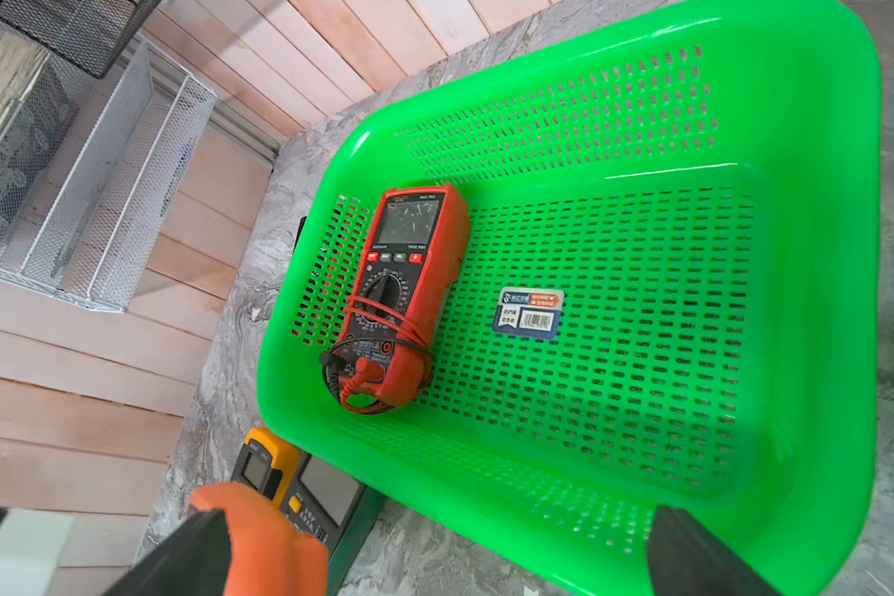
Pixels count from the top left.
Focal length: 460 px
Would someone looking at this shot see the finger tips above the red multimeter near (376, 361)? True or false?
false
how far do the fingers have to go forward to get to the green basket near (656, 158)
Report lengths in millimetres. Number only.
251
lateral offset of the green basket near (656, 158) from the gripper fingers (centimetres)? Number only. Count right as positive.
14.4
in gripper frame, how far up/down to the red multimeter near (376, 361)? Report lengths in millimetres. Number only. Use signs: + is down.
119
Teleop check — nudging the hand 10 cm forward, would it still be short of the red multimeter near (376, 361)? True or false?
true
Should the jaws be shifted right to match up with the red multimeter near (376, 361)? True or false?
false
